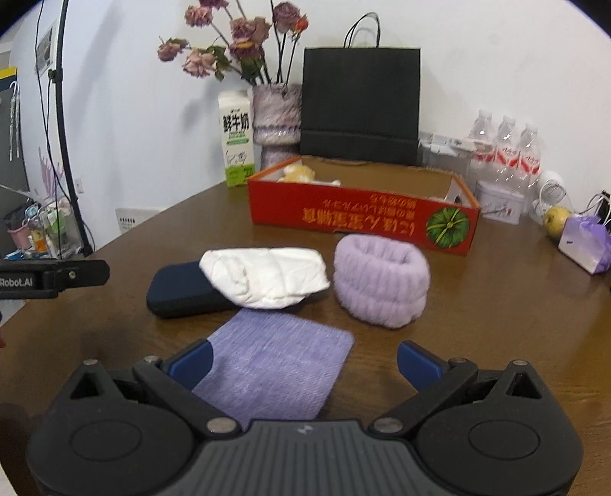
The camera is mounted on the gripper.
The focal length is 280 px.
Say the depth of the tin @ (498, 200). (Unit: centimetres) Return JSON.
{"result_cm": 45.7}
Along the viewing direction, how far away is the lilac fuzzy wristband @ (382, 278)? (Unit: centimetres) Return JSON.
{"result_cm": 20.9}
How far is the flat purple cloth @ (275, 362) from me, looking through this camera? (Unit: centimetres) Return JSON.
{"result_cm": 18.0}
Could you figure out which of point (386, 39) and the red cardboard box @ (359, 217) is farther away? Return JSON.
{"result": "point (386, 39)"}
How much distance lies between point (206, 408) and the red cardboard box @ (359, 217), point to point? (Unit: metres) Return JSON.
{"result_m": 0.339}
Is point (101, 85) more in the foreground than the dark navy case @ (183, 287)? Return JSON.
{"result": false}
